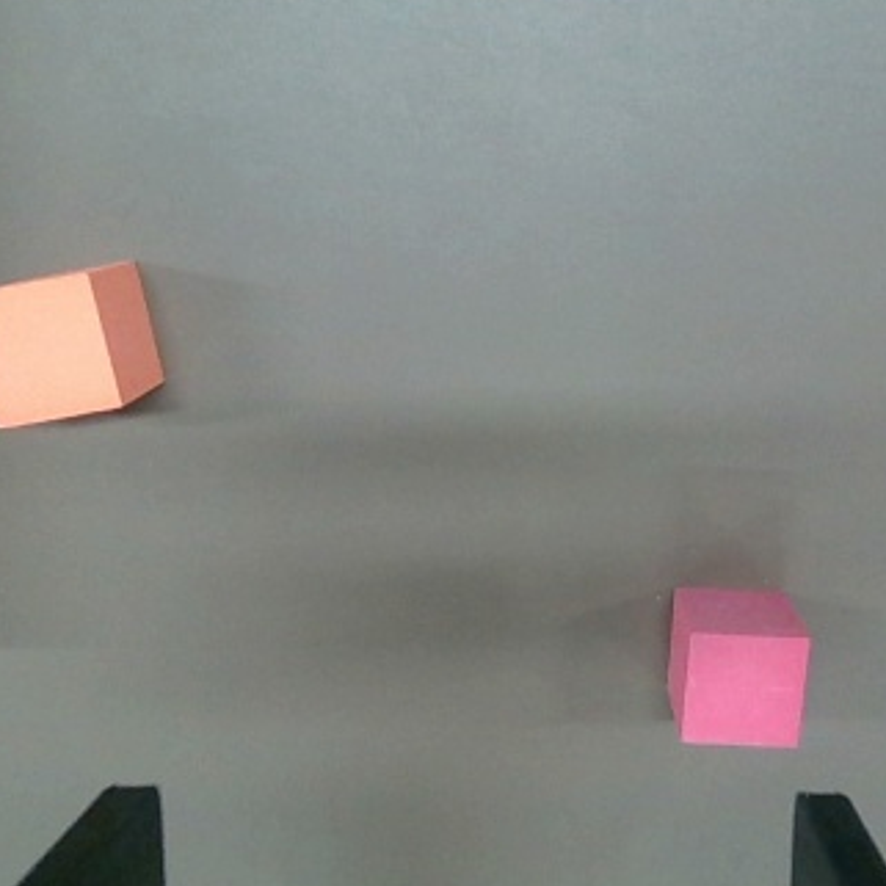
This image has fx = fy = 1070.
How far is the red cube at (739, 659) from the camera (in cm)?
53.8
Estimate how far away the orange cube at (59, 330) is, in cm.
47.1
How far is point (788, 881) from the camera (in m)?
0.61
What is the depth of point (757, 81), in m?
0.51
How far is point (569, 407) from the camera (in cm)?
54.2
